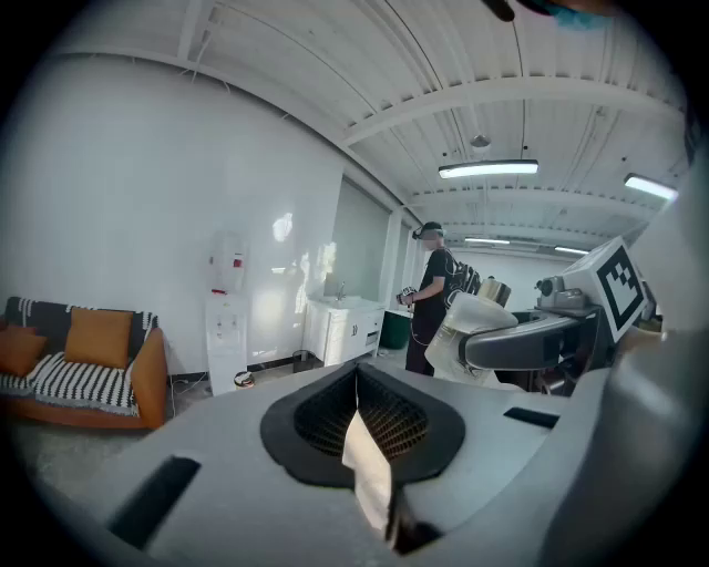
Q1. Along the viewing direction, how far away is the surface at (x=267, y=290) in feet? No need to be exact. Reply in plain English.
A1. Around 5 feet.

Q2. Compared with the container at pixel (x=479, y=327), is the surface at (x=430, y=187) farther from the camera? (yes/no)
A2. Yes.

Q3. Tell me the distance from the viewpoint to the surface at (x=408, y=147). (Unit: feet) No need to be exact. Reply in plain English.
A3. Depth: 6 feet.

